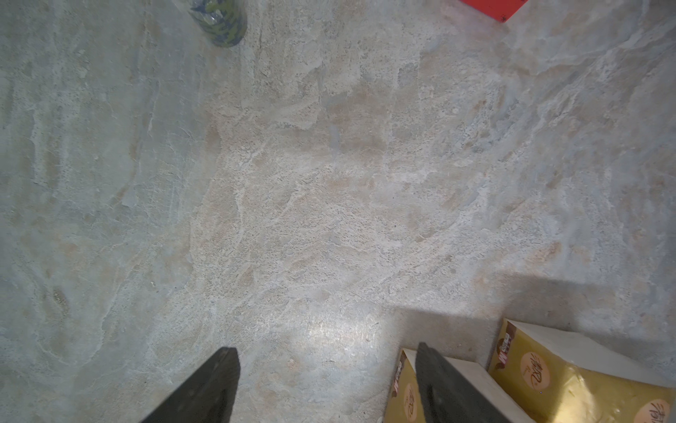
* **the red block up/down from approach axis (gripper frame):** up 0.143 m
* **forward reach from the fingertips to the red block:** 0.184 m
* **left or right from the jaws to the red block:** right
